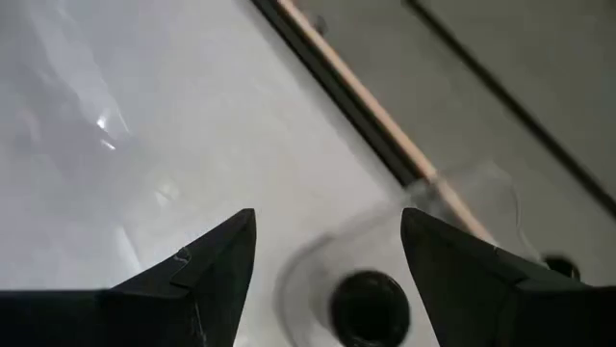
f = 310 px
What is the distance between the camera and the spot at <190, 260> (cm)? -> 6.9 centimetres or so.
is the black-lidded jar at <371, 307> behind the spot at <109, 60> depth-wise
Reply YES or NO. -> NO
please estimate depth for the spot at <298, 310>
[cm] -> Its depth is about 27.8 centimetres.
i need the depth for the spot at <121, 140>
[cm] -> Roughly 31.6 centimetres from the viewpoint.
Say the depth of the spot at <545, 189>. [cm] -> Maybe 124.6 centimetres.
